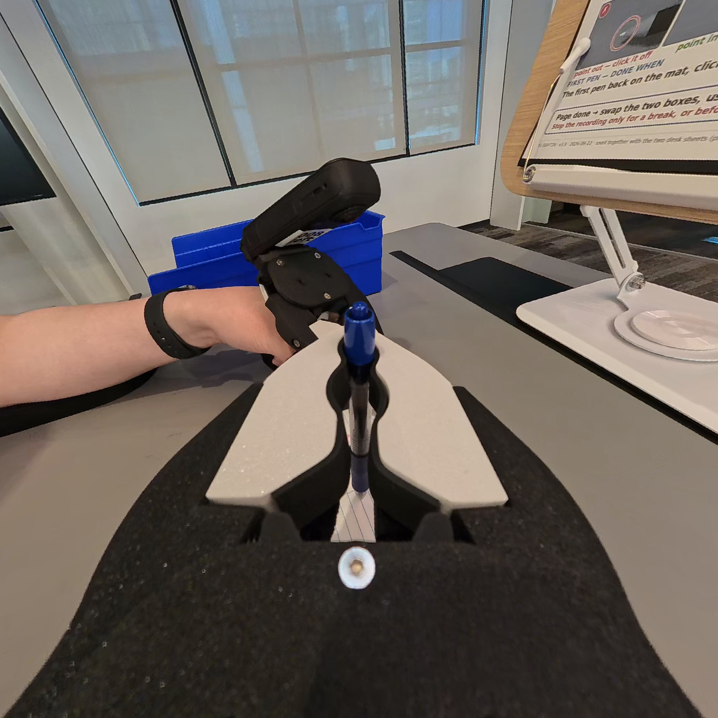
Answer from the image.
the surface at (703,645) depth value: 12.2 centimeters.
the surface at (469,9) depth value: 235.9 centimeters.
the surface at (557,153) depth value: 24.4 centimeters.
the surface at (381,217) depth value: 38.1 centimeters.
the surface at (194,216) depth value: 236.8 centimeters.
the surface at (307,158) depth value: 249.0 centimeters.
